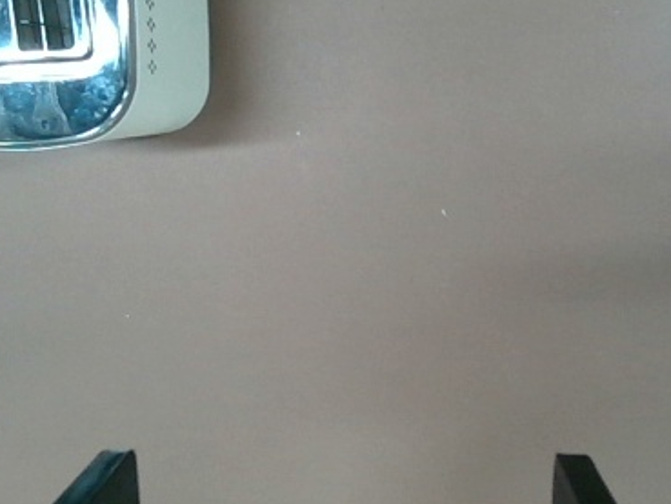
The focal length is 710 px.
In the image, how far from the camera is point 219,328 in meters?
0.639

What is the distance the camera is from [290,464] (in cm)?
65.8

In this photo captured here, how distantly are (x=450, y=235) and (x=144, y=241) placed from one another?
10.49 inches

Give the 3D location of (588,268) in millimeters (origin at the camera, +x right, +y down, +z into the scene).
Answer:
(216, 14, 589)

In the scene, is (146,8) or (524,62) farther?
(524,62)

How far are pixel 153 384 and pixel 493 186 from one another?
1.158 feet

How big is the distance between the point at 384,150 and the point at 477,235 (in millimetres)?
107

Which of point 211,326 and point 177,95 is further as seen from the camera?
point 211,326

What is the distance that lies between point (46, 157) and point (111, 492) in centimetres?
54.1

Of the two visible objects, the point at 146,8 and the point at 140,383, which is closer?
the point at 146,8

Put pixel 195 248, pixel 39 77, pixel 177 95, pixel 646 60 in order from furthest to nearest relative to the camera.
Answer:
pixel 195 248, pixel 646 60, pixel 177 95, pixel 39 77

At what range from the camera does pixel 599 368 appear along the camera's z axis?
1.985ft

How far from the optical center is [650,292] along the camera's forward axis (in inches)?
23.09

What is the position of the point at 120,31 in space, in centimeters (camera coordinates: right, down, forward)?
(-12.8, -13.2, 42.7)

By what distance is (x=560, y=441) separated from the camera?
2.044ft

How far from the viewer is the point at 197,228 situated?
62.3 cm

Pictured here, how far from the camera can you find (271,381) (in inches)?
25.34

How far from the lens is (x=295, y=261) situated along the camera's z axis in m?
0.619

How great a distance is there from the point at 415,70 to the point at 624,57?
17.0 centimetres

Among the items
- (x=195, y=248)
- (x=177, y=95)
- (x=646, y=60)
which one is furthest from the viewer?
(x=195, y=248)

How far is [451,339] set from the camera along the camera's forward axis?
616mm

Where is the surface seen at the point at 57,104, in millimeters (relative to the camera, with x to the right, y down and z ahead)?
(-168, -90, 437)

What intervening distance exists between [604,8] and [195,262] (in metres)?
0.405
